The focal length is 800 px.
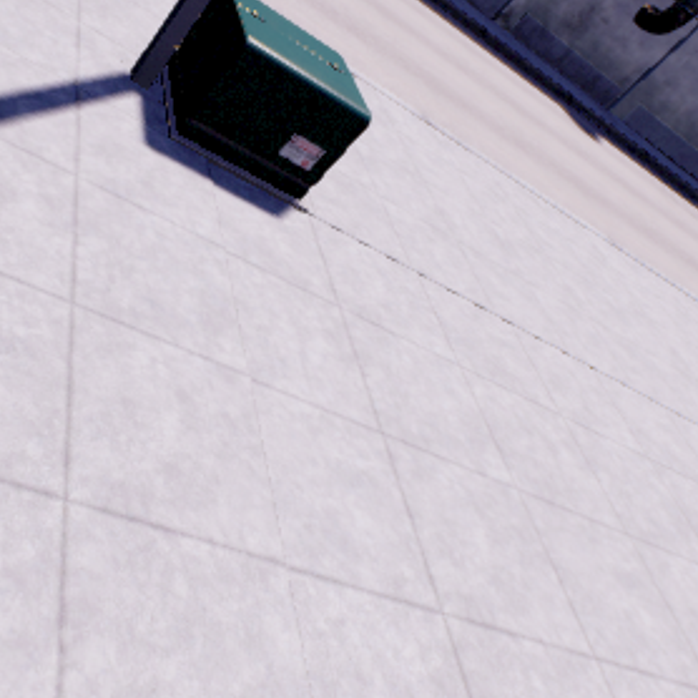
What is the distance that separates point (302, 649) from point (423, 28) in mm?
20640

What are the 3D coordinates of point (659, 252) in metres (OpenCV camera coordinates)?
(7.12, -2.44, 20.87)

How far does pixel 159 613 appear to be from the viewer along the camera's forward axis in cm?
339

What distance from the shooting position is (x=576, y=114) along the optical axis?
3144 centimetres

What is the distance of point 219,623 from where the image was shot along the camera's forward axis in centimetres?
360

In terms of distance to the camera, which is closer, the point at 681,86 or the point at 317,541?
the point at 317,541

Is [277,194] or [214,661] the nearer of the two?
[214,661]

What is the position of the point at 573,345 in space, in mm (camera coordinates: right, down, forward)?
(2467, -105, 9999)

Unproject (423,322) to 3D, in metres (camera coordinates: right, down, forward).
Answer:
(0.60, -0.27, 7.45)

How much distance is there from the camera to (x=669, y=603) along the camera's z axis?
706 cm

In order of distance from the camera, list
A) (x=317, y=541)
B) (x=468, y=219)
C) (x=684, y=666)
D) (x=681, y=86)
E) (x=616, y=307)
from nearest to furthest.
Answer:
(x=317, y=541)
(x=684, y=666)
(x=468, y=219)
(x=616, y=307)
(x=681, y=86)

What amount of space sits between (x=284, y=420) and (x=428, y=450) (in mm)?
1388

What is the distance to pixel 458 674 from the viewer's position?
15.1 feet

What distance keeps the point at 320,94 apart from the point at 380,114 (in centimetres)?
509

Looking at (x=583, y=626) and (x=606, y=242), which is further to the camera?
(x=606, y=242)

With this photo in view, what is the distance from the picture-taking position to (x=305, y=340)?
577 centimetres

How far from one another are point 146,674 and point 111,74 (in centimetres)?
497

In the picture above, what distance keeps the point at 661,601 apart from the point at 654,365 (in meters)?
5.39

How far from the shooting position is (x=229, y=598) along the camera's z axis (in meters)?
3.73

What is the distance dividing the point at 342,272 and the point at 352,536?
9.30ft

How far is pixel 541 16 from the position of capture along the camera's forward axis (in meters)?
34.8

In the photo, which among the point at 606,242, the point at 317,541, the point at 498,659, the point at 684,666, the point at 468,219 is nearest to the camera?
the point at 317,541

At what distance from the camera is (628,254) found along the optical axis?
53.3ft
